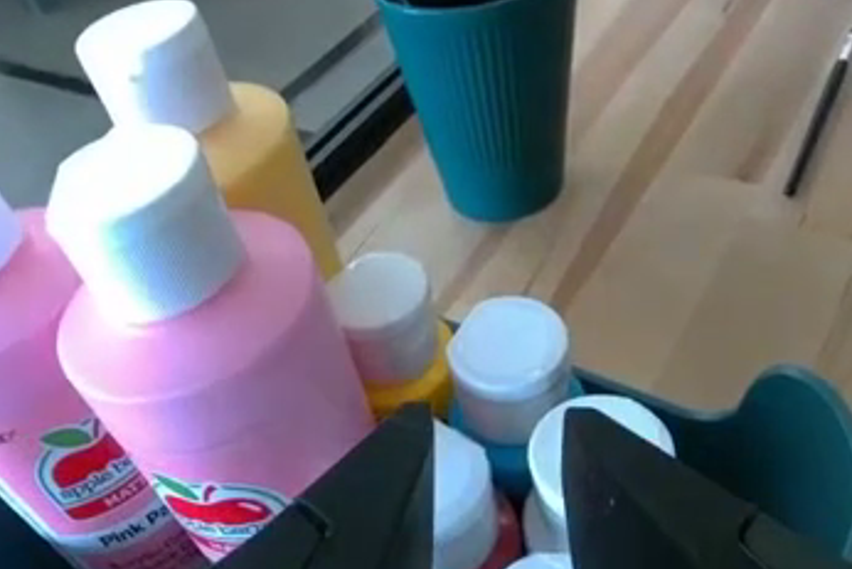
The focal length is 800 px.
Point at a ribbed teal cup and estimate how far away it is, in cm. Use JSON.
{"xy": [481, 35], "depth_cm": 28.6}
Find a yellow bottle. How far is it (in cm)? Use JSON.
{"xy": [392, 331], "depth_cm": 18.6}
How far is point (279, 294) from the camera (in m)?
0.14
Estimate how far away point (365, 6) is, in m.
2.54
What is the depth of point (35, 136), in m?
2.33
